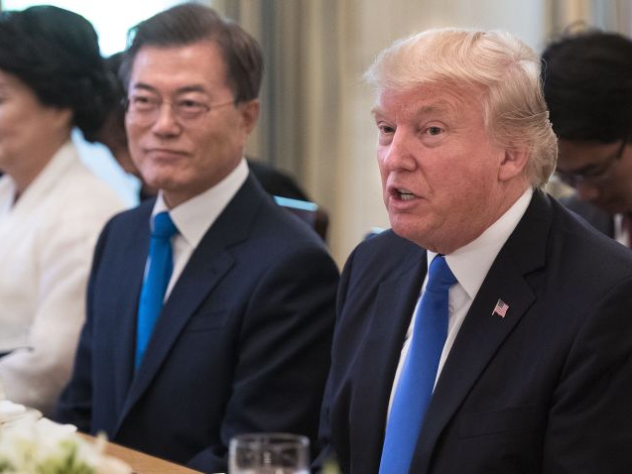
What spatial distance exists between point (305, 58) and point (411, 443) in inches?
266

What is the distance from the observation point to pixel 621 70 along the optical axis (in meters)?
6.67

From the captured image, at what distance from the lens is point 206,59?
583cm

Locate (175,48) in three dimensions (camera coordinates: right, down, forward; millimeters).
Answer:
(-332, -445, 5828)

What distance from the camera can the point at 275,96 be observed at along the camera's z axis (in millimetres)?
10862

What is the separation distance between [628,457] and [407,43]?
881 mm

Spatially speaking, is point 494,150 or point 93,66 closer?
point 494,150

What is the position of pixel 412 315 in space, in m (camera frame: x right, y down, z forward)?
(0.17, 0.14, 4.48)

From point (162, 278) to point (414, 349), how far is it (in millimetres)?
1584

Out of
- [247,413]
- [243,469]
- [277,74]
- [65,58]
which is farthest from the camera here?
[277,74]

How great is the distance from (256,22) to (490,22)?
3.41 feet

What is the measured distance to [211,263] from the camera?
562 centimetres

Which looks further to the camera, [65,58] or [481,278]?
[65,58]

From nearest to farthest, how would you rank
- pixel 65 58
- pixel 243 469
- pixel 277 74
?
pixel 243 469 < pixel 65 58 < pixel 277 74

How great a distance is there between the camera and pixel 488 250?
4.22 meters

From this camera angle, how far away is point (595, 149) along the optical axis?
6564 mm

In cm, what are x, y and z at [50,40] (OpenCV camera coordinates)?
(-76, -56, 706)

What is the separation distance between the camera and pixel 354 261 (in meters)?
4.90

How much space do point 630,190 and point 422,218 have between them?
266 centimetres

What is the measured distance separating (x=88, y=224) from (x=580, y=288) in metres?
3.09

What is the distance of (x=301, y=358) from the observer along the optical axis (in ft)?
17.6

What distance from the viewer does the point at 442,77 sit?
4.10 meters

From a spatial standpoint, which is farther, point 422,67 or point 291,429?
point 291,429
